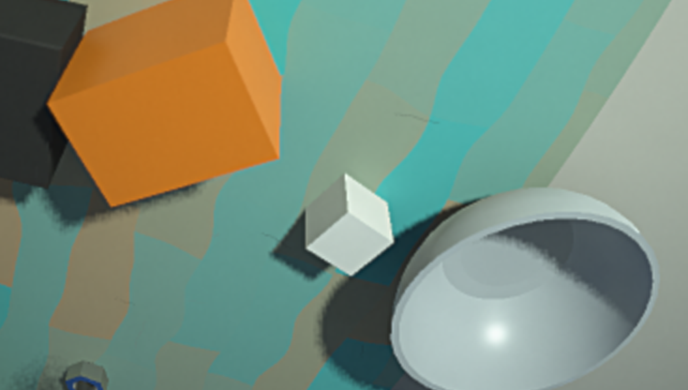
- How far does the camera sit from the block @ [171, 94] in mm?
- 194 mm
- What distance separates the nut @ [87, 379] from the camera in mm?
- 336 mm
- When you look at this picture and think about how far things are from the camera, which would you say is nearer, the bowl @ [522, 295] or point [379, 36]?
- point [379, 36]
